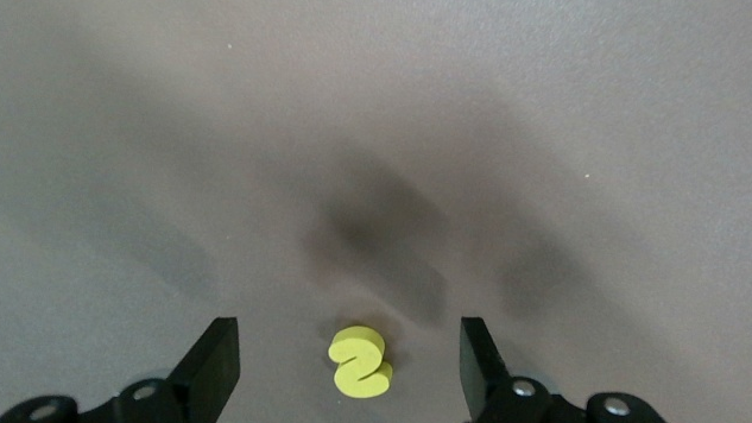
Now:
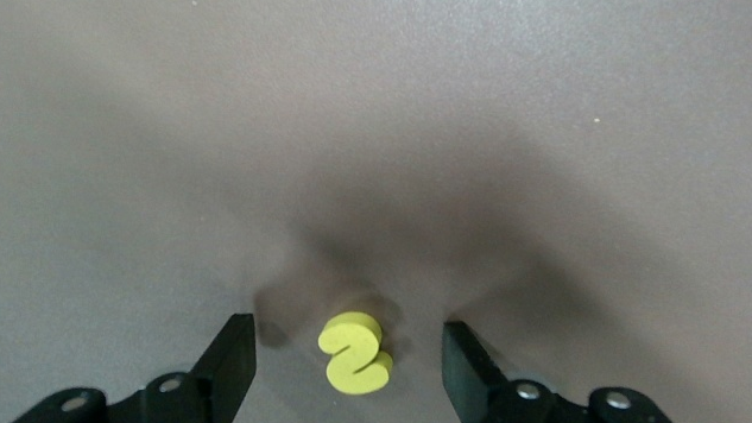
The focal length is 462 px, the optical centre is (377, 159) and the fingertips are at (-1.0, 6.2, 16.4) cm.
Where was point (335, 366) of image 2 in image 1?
[342, 374]
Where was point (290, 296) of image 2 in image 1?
[302, 303]
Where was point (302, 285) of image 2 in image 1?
[313, 292]
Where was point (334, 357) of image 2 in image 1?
[341, 365]
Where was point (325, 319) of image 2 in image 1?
[334, 331]
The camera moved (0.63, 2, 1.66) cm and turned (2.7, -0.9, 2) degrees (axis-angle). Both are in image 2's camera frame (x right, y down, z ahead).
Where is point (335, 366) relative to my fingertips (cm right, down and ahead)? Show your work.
In image 1: (342, 374)
Lens distortion: small
Without the rotation = (342, 374) rotated by (-2.7, 0.9, -2) degrees = (357, 402)
Shift in y = 402 − 366 = 36 px
Pixels from centre = 402 − 159 = 243 px
Depth = (focal length × move down − pixels from centre × move ahead) / shift = (462 × 2 − 243 × 1.66) / 36 = (924 − 403.38) / 36 = 520.62 / 36 = 14.5 cm
Right of the camera = (x − centre x) × depth / focal length = (335 − 377) × 14.5 / 462 = -1.3 cm
Down from the camera = (y − centre y) × depth / focal length = (366 − 159) × 14.5 / 462 = 6.5 cm
From the fingertips = (right, down, depth) − fingertips = (-1.3, 6.5, 14.5) − (-1.0, 6.2, 16.4) = (-0.3, 0.3, -1.9) cm
Between the fingers? yes
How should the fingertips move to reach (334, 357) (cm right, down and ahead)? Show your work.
In image 1: (341, 365)
Lens distortion: small
Without the rotation = (341, 365) rotated by (-2.7, 0.9, -2) degrees = (355, 392)
Shift in y = 392 − 357 = 35 px
Pixels from centre = 392 − 159 = 233 px
Depth = (focal length × move down − pixels from centre × move ahead) / shift = (462 × 2 − 233 × 1.66) / 35 = (924 − 386.78) / 35 = 537.22 / 35 = 15.3 cm
Right of the camera = (x − centre x) × depth / focal length = (334 − 377) × 15.3 / 462 = -1.4 cm
Down from the camera = (y − centre y) × depth / focal length = (357 − 159) × 15.3 / 462 = 6.6 cm
From the fingertips = (right, down, depth) − fingertips = (-1.4, 6.6, 15.3) − (-1.0, 6.2, 16.4) = (-0.4, 0.4, -1.1) cm
Between the fingers? yes
